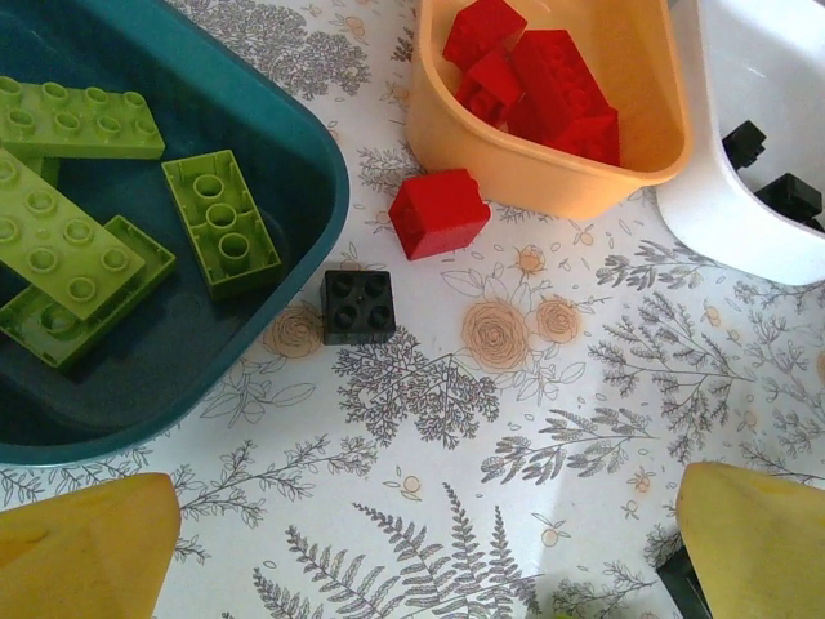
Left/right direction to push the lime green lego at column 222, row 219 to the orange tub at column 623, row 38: right.
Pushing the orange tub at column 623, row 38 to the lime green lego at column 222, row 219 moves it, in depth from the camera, closer
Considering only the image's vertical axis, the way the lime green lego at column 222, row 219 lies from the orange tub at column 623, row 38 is down.
